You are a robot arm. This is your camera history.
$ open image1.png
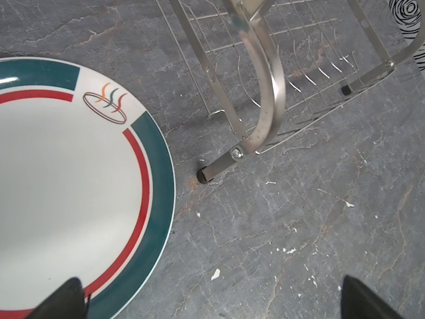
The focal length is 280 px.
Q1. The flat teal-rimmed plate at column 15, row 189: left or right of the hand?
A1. left

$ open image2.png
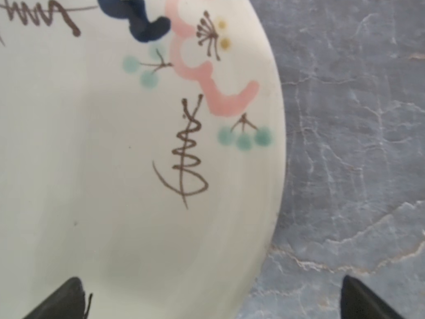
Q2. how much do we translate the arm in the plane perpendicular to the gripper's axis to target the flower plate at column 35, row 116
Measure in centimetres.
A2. 7.0 cm left, then 4.4 cm up

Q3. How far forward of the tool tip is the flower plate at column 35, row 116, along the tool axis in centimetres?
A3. 4.0 cm

